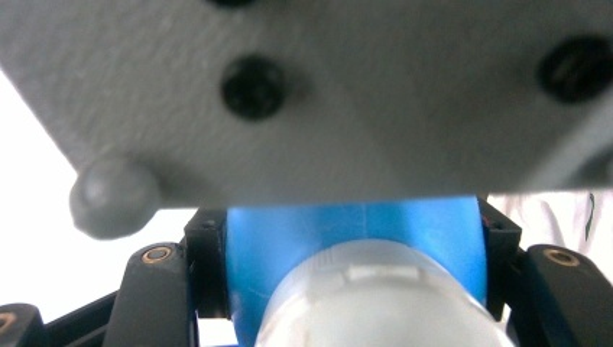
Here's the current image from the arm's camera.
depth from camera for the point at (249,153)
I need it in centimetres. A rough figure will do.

~4 centimeters.

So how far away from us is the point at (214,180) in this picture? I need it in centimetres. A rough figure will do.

~5 centimeters.

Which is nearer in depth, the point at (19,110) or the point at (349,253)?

The point at (349,253).

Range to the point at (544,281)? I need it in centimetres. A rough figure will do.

~7 centimeters.

